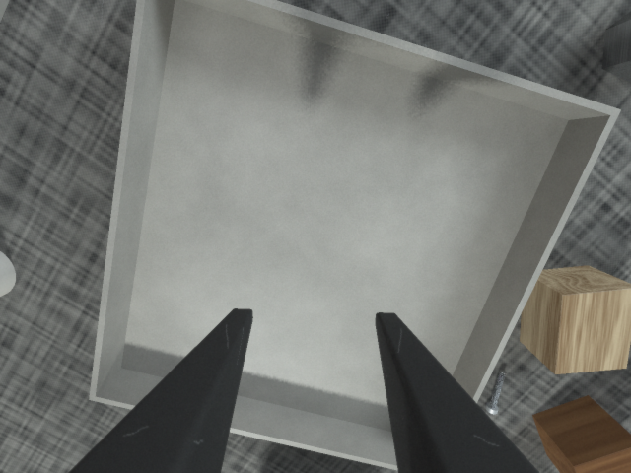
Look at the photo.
From where the picture was taken, the block seen at (578, 320) is about 7 inches away.
The camera is separated from the surface at (388, 170) by 7 inches.
The surface at (156, 279) lies at roughly 8 inches from the camera.
The distance from the camera to the bolt seen at (496, 393) minus the distance to the tray seen at (324, 211) comes out to 1 inch.
Relative to the camera, the surface at (593, 461) sits at a depth of 8 inches.
The 3D distance between the bolt seen at (496, 393) and the block seen at (578, 320) comes to 3 inches.
Along the camera's viewing axis, the surface at (48, 252) is 8 inches out.
